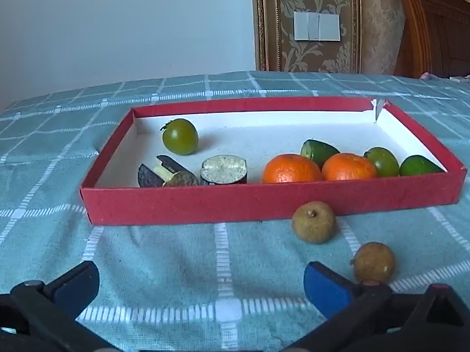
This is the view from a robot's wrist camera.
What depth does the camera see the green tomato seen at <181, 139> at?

12.3 inches

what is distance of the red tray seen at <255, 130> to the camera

14.4 inches

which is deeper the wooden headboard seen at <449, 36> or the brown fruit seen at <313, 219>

The wooden headboard

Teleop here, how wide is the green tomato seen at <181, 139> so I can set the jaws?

1.4 inches

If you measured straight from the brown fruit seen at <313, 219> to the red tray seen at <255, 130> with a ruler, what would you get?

7.6 inches

